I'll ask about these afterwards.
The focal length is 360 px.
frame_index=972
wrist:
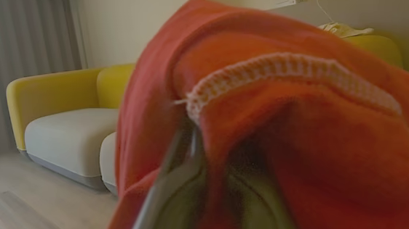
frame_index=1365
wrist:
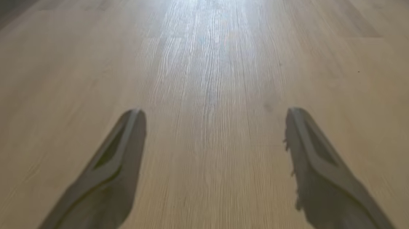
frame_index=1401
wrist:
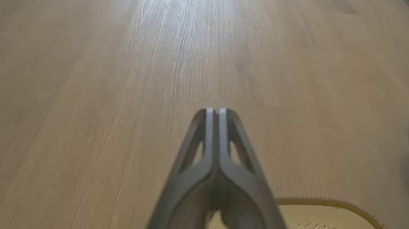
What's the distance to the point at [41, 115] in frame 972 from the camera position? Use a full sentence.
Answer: The distance between the lens and the point at [41, 115] in frame 972 is 9.2 feet.
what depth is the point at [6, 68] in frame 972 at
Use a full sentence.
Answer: The distance from the camera to the point at [6, 68] in frame 972 is 11.2 feet.
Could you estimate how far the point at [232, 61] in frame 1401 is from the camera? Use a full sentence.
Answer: From the look of it, the point at [232, 61] in frame 1401 is 3.2 feet from the camera.
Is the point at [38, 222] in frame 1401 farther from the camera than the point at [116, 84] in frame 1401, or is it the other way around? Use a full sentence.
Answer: Comparing the point at [116, 84] in frame 1401 and the point at [38, 222] in frame 1401, the more distant object is the point at [116, 84] in frame 1401.
